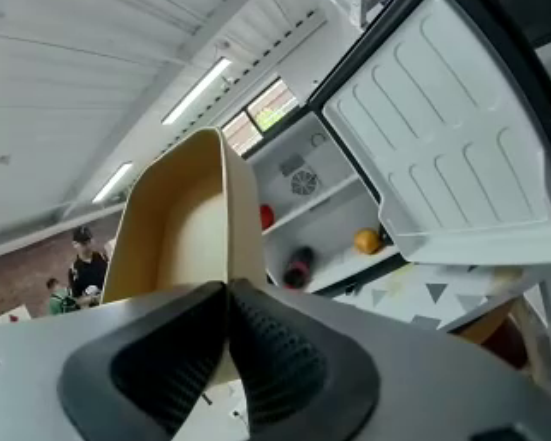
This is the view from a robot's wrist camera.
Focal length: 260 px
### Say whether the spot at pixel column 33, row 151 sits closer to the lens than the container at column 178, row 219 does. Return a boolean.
false

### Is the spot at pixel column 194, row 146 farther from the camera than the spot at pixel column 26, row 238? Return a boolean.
false

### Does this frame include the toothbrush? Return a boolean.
false

